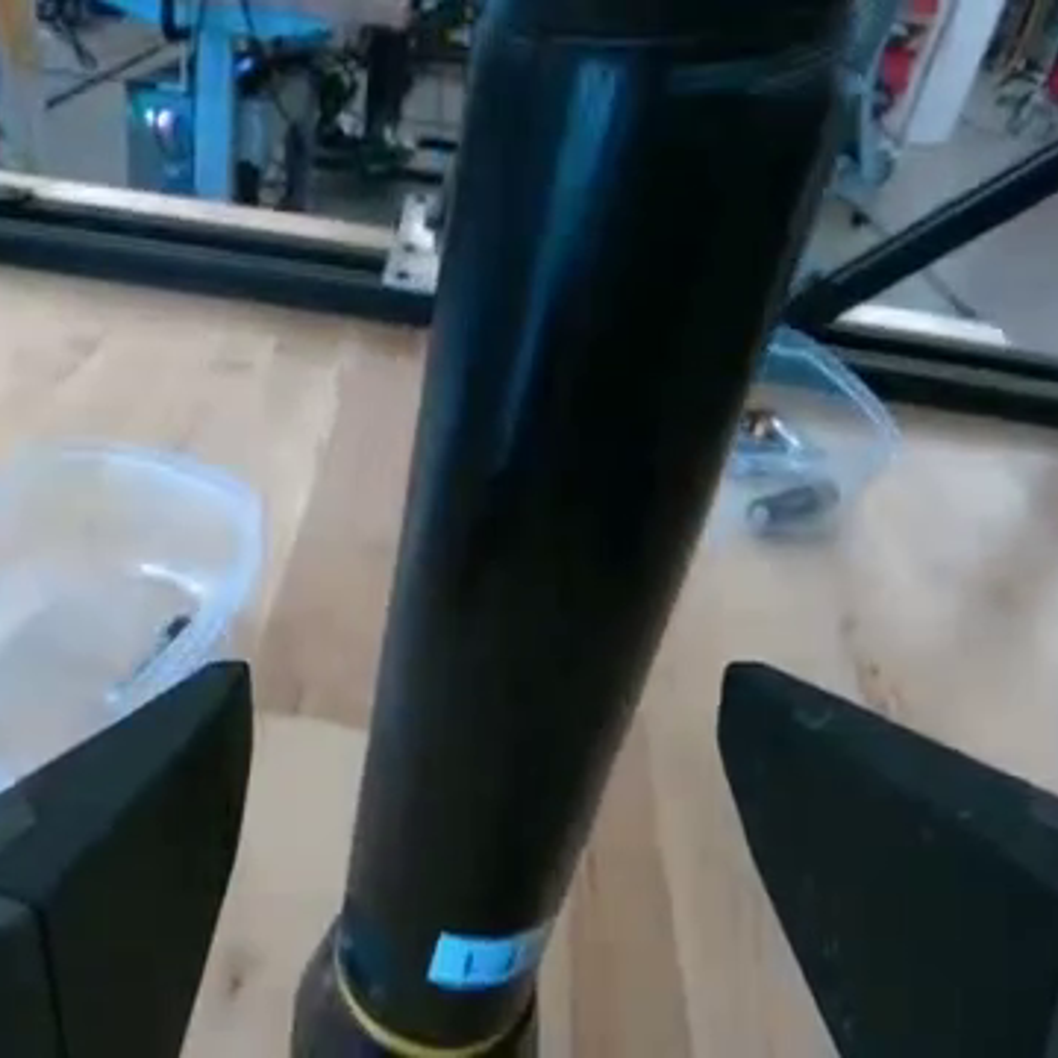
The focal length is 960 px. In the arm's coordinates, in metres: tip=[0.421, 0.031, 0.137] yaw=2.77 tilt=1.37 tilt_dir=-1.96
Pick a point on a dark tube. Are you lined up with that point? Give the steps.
Dark tube: pixel (648, 121)
Where the gripper would land, going straight down: (486, 701)
Error right in the image ~ 0.004 m
Error up in the image ~ 0.004 m
Image right, in the arm's axes = (cos(yaw), sin(yaw)) = (cos(2.77), sin(2.77)) = (-0.932, 0.363)
Image up, in the arm's axes = (-sin(yaw), cos(yaw)) = (-0.363, -0.932)
Move = error right * image right + error up * image up = 0.004 * (-0.932, 0.363) + 0.004 * (-0.363, -0.932) = (-0.005, -0.002) m
Target = tip + move = (0.421, 0.031) + (-0.005, -0.002) = (0.416, 0.029) m
Length of the move = sqrt((-0.005)**2 + (-0.002)**2) = 0.005 m
Lined up (within 0.02 m)? 0.005 < 0.02, so yes
